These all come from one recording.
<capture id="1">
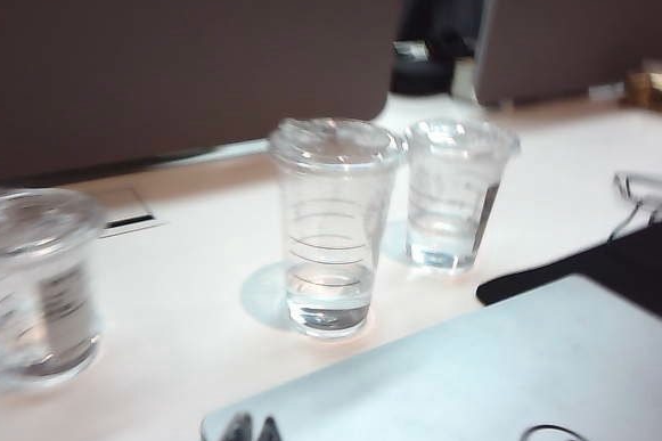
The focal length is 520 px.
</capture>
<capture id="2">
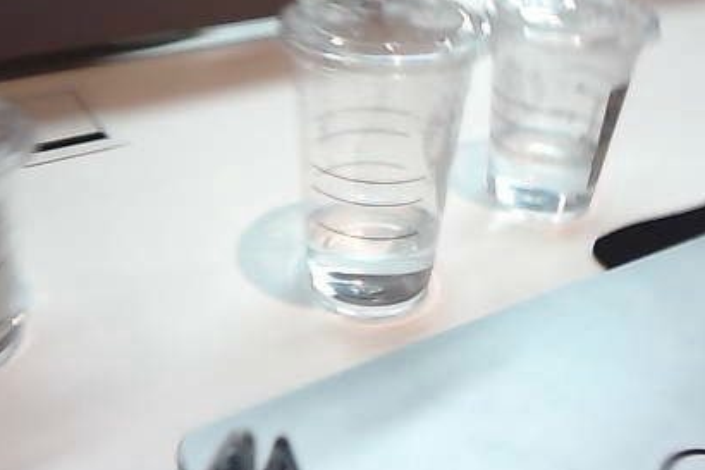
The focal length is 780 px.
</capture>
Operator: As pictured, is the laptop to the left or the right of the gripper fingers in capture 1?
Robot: right
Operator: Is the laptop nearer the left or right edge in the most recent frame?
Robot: right
